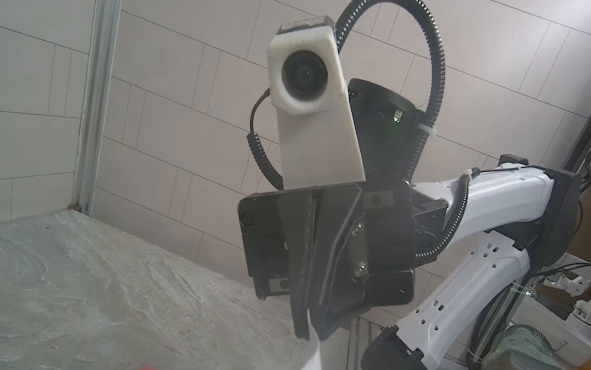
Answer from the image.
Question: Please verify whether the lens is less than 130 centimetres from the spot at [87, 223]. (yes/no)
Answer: Yes.

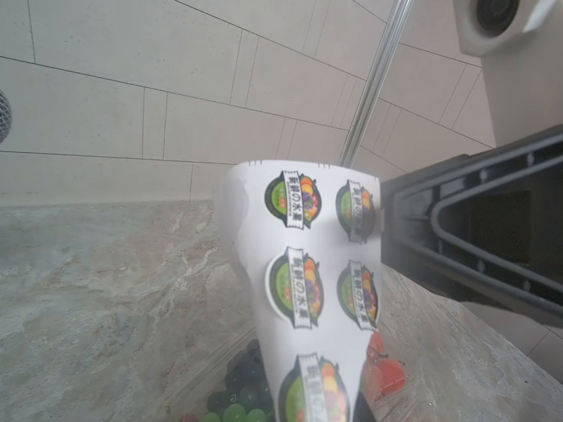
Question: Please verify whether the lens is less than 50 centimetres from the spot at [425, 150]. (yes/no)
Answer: No.

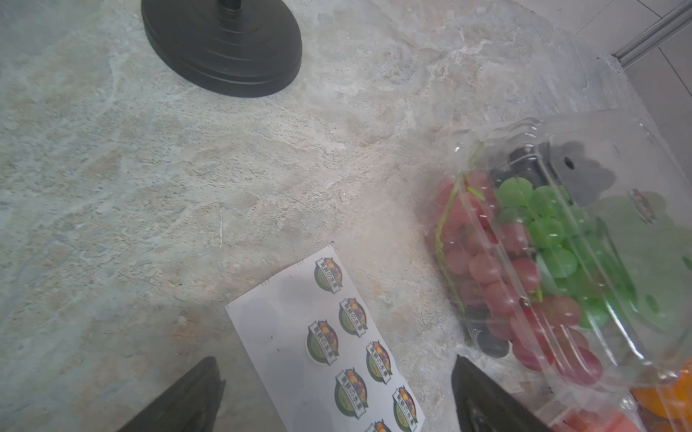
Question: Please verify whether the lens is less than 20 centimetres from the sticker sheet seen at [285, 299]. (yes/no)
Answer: Yes.

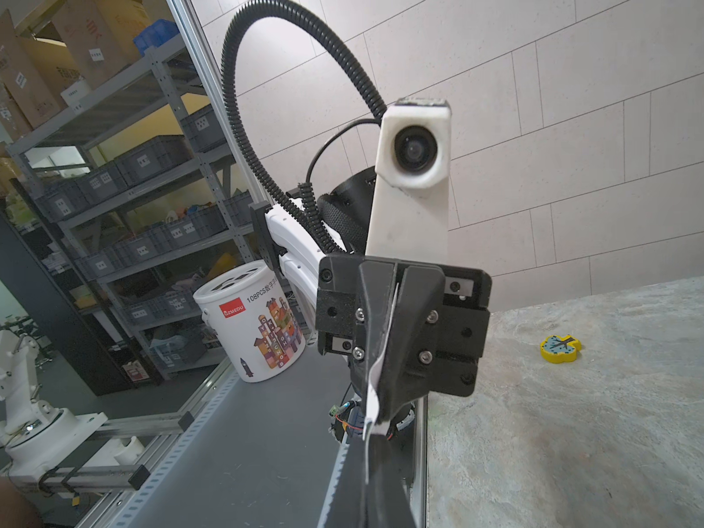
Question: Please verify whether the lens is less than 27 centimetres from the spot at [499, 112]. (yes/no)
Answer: No.

